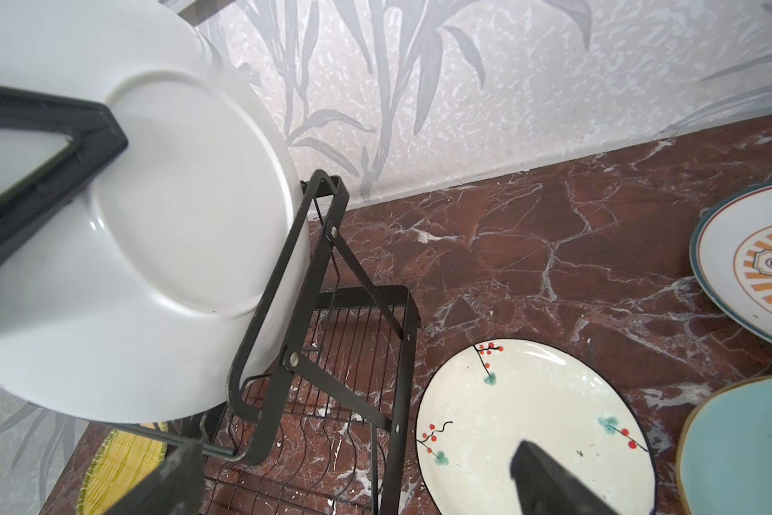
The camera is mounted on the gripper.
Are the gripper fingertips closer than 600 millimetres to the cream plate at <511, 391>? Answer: yes
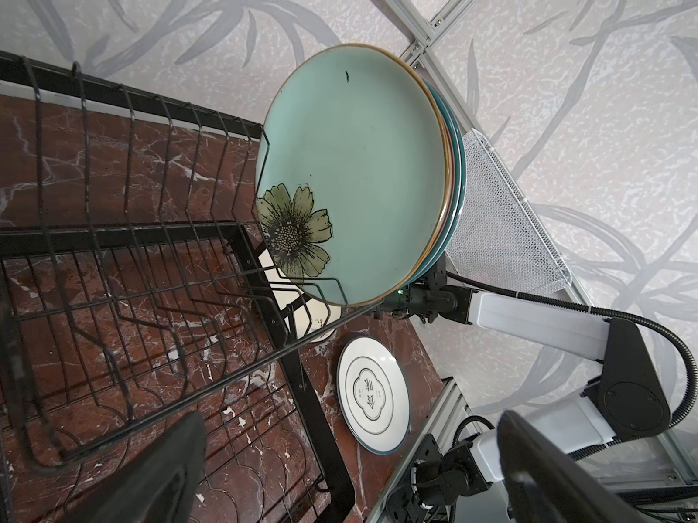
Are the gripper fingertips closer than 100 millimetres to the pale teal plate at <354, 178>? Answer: no
